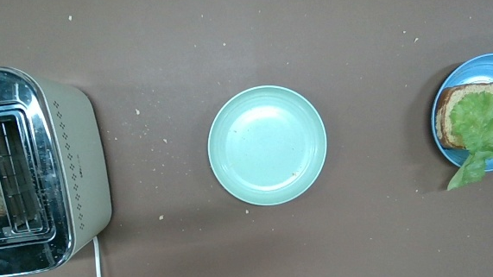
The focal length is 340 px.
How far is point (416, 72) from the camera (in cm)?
57.0
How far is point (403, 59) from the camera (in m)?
0.565
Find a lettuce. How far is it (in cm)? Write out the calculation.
Position in the image: (478, 115)
Edge pixels: (475, 181), (478, 92)
Size in pixels = sqrt((478 - 475)^2 + (181 - 92)^2) = 89 px
Real size: about 15.4 cm
Distance from the camera = focal length * real size / size in pixels = 340 * 15.4 / 89 = 58.8 cm
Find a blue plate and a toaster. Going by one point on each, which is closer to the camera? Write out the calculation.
Blue plate: at (267, 136), depth: about 56.9 cm
Toaster: at (33, 123), depth: about 37.9 cm
Compare the depths: 37.9 < 56.9
Closer: toaster
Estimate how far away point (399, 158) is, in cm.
59.4
